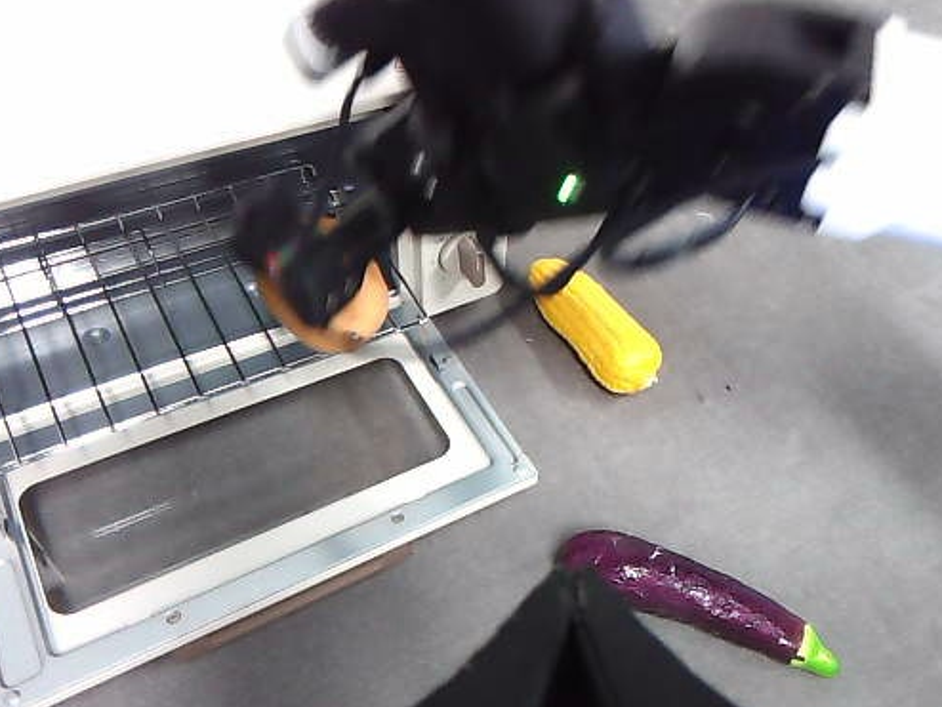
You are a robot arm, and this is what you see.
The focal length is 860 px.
Q: What's the forward offset of the eggplant from the fingertips along the tool axis?
1. 32.2 cm 2. 49.9 cm
A: 1
Q: For alignment with the eggplant, is a rightward move of the end effector required?
1. Yes 2. No
A: 1
